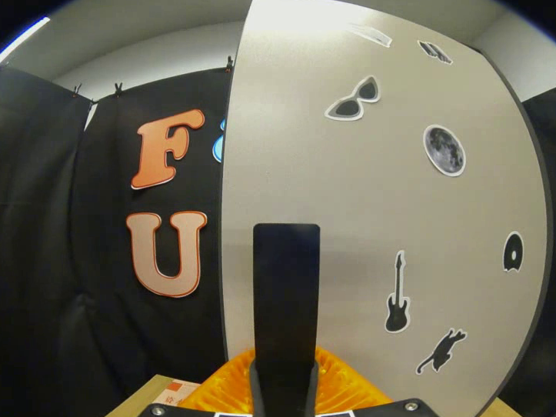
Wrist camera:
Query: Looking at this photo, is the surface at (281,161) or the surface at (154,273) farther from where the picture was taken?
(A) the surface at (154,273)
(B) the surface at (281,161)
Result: (A) the surface at (154,273)
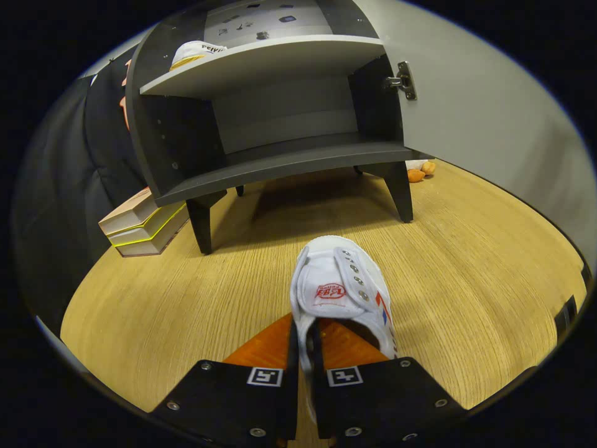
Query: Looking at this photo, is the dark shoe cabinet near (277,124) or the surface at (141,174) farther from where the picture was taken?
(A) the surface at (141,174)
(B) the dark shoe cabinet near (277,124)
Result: (A) the surface at (141,174)
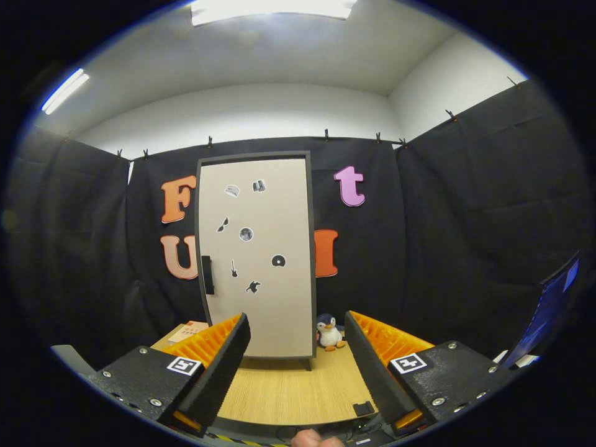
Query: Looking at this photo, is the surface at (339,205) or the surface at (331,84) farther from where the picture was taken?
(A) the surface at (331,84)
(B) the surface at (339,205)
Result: (A) the surface at (331,84)
